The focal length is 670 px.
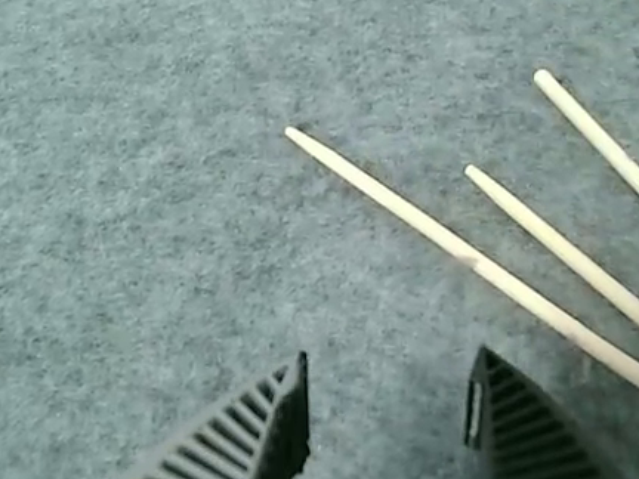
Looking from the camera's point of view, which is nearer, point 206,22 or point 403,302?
point 403,302

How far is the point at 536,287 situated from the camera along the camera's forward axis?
198 millimetres

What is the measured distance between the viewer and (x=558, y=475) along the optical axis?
0.096m

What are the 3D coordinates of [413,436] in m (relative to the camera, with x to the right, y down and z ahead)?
(0.026, 0.054, 0.181)

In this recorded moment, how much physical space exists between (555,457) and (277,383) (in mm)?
47

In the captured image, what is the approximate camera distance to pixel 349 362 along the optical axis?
0.642 ft

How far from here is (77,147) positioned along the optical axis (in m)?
0.262

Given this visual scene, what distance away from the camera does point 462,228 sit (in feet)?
0.698

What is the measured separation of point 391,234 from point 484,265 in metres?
0.032

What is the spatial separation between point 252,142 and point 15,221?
0.089m

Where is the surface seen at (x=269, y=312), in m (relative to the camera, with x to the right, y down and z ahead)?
(-0.015, 0.023, 0.209)

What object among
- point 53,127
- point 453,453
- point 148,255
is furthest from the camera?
point 53,127

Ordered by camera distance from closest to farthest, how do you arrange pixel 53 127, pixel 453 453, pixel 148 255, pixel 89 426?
pixel 453 453 → pixel 89 426 → pixel 148 255 → pixel 53 127

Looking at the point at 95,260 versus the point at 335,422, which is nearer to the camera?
the point at 335,422

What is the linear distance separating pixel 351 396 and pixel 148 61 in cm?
16.7

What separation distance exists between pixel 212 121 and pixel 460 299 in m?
0.118

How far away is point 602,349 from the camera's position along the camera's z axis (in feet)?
0.598

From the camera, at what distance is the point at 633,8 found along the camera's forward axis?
0.248 meters

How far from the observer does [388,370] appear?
192mm

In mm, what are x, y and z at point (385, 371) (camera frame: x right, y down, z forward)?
(19, 39, 192)

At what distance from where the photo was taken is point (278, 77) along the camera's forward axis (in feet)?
0.857

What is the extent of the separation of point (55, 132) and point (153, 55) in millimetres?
50

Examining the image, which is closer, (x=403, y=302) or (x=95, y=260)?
(x=403, y=302)
